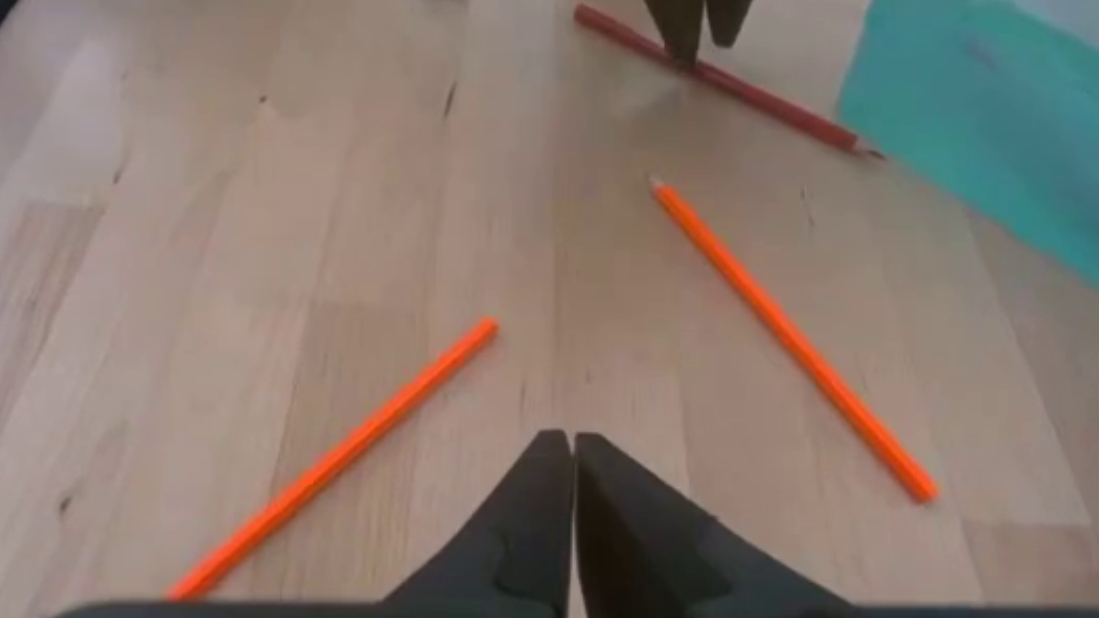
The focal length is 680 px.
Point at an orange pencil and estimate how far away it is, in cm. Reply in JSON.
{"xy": [882, 443], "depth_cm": 23.9}
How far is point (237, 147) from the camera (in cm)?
30.8
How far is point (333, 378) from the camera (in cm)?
24.8
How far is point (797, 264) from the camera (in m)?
0.29
